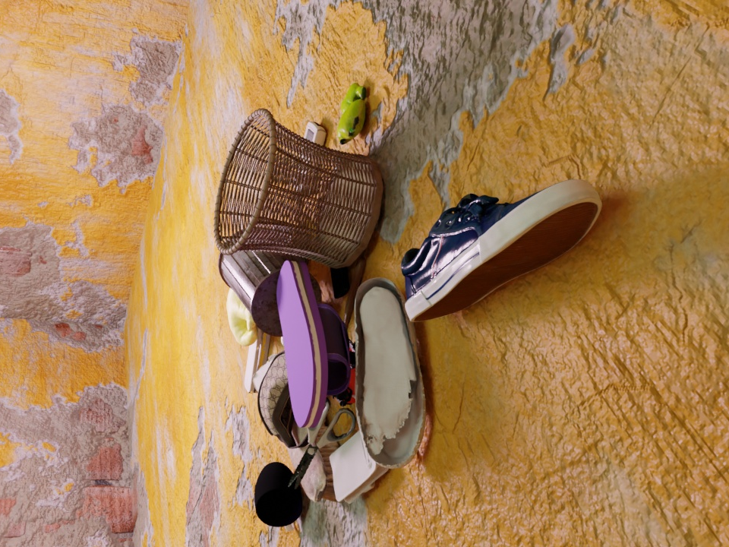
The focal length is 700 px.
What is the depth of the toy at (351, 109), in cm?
115.1
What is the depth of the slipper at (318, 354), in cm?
100.1
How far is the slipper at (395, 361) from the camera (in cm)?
92.5
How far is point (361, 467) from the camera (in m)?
0.999
